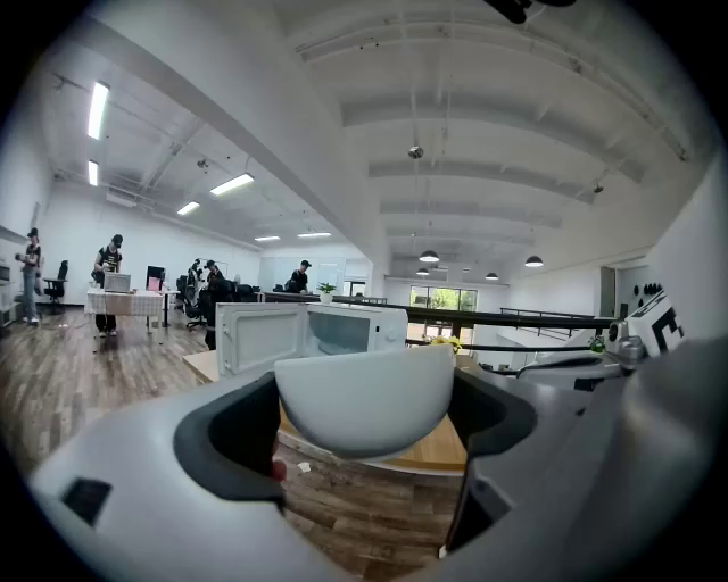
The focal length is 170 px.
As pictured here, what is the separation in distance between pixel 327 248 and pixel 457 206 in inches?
165.66

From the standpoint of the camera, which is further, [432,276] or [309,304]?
[432,276]

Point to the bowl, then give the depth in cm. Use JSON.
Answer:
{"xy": [365, 398], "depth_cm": 6.8}

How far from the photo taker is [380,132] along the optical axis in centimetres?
219.5

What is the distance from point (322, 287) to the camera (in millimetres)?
806

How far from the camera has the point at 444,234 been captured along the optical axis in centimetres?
502.6

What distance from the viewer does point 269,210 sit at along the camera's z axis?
4277 millimetres

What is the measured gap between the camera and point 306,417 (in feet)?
0.238

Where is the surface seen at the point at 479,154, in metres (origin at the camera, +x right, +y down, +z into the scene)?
(2.064, -2.485, 2.256)

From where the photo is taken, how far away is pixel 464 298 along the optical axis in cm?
578.9

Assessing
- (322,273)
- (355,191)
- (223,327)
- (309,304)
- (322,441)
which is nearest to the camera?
(322,441)

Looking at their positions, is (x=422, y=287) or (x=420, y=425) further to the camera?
(x=422, y=287)

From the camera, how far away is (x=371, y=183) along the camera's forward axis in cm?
353.1

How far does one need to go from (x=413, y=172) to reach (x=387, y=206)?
1.419 metres

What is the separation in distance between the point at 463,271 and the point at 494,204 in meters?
2.821

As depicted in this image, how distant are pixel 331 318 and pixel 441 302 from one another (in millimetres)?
5977

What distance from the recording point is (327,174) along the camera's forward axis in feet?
6.319

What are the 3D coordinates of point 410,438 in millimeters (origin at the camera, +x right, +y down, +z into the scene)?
(23, 76, 71)
